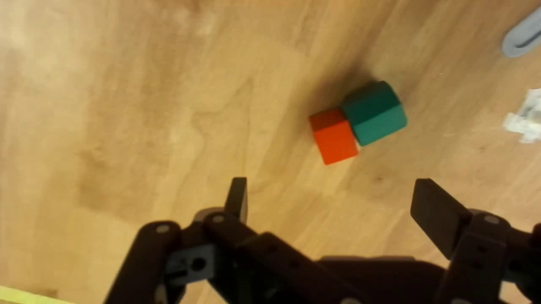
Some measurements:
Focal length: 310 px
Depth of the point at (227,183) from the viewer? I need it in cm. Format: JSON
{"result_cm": 29.4}

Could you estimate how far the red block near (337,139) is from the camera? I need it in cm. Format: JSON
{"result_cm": 23.6}

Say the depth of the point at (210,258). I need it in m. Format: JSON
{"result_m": 0.114}

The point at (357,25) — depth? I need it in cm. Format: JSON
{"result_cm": 23.0}

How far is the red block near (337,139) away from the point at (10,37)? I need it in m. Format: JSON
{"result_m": 0.256}

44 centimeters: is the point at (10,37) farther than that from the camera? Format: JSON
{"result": false}

